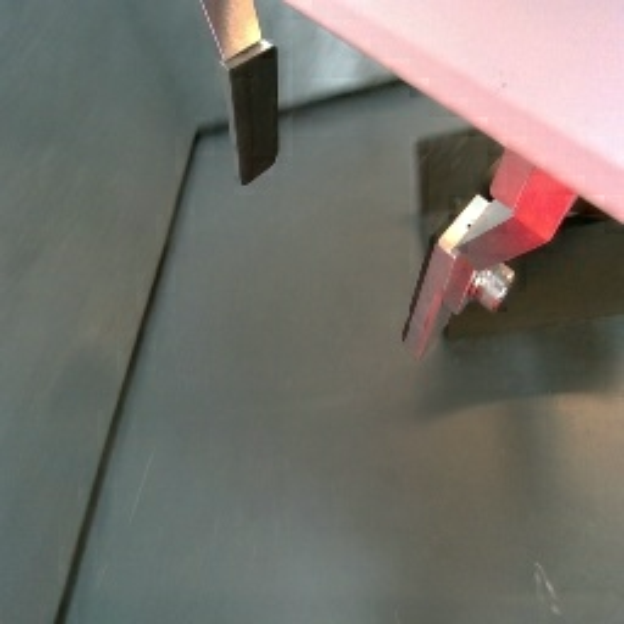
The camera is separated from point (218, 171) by 36 centimeters.
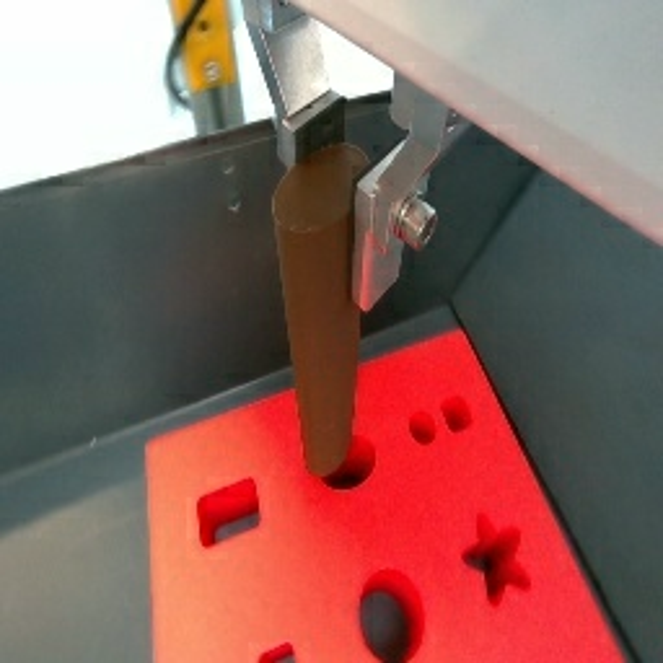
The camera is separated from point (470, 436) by 26 centimeters.
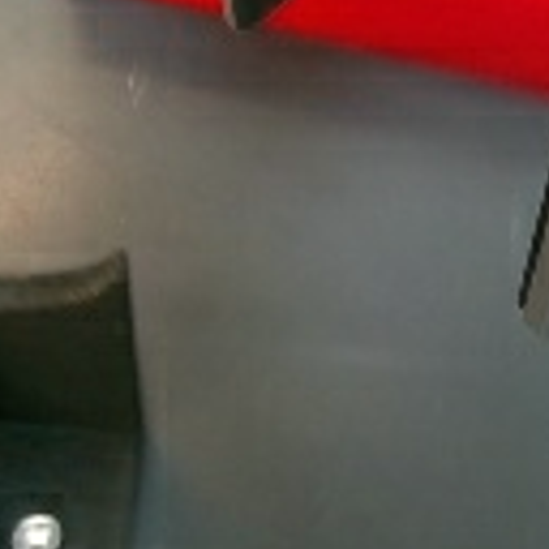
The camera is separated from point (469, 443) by 22 centimeters.
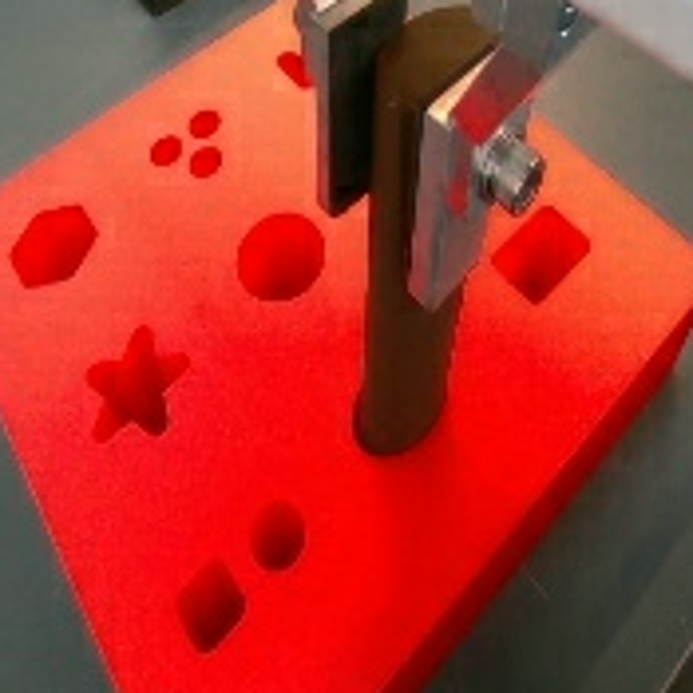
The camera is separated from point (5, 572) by 24 centimeters.
